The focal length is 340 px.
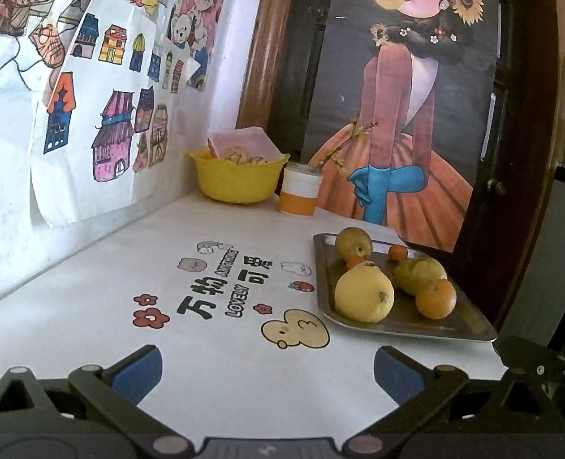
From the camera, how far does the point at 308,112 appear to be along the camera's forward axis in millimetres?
971

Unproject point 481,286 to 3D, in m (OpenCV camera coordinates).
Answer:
(0.701, 0.180, 0.998)

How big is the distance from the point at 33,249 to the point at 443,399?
33.3 centimetres

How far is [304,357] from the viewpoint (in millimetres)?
241

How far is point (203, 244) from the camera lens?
43.5 centimetres

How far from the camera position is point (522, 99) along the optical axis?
34.50 inches

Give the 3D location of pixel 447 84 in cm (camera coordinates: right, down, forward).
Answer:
(53.6, -48.4, 91.3)

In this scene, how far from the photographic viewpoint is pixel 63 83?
0.242 m

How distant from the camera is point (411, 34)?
879mm

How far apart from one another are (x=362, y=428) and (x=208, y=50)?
0.708m

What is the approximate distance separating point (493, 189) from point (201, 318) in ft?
3.568

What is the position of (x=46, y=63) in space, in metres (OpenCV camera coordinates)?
(-0.202, -0.154, 0.209)

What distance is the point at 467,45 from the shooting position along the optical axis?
0.869 m

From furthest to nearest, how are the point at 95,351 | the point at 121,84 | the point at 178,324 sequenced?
the point at 121,84, the point at 178,324, the point at 95,351

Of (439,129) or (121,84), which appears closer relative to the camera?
(121,84)

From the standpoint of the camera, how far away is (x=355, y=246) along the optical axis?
0.450 metres

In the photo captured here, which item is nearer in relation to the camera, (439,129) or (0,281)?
(0,281)

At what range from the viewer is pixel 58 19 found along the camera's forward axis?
0.659ft

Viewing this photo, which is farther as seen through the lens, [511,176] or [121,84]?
[511,176]

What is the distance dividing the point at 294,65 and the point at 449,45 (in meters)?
0.526

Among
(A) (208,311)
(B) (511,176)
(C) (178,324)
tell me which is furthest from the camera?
(B) (511,176)

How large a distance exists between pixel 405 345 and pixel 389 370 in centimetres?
19.1

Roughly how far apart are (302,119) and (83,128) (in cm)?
77.1
